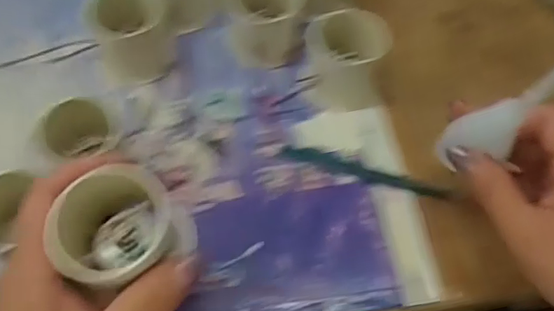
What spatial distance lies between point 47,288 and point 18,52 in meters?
0.253

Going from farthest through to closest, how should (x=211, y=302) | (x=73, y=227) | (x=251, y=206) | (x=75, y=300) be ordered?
(x=251, y=206), (x=211, y=302), (x=73, y=227), (x=75, y=300)

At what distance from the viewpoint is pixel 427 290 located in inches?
12.94

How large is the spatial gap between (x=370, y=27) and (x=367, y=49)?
15mm

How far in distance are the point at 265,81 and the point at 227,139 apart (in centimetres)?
5.7

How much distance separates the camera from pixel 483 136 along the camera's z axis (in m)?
0.279

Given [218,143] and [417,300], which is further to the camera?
[218,143]

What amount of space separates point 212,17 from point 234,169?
0.424 ft

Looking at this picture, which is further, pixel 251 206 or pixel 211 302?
pixel 251 206

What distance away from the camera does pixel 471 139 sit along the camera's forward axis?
0.936ft

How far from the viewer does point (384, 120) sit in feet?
1.282

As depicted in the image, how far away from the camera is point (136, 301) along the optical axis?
233 millimetres

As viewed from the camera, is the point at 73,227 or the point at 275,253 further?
the point at 275,253

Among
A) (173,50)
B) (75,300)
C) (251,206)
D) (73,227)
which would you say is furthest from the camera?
(173,50)

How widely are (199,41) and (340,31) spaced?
0.116 m

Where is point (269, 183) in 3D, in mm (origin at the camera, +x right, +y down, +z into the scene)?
(-5, 19, 366)

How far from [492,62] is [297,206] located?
0.207 meters

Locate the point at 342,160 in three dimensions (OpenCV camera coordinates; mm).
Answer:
(46, 4, 375)

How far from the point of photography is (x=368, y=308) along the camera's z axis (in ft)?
1.064

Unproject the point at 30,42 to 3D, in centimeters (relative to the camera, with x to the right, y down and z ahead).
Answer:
(-19.5, -8.9, 42.4)

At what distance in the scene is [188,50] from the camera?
0.416 m

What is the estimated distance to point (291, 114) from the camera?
394 millimetres

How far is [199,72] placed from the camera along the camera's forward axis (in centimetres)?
41.0
